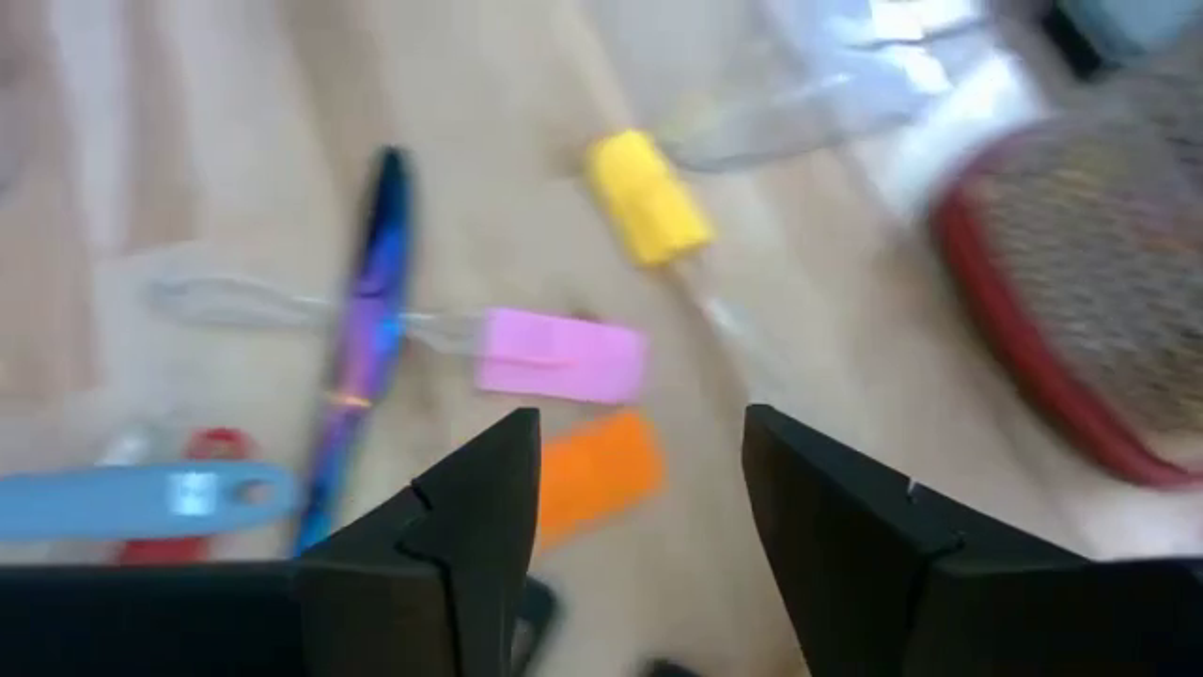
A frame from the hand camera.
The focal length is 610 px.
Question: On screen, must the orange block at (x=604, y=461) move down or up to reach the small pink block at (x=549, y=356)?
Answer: Up

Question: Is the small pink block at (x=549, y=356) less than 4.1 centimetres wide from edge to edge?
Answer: Yes

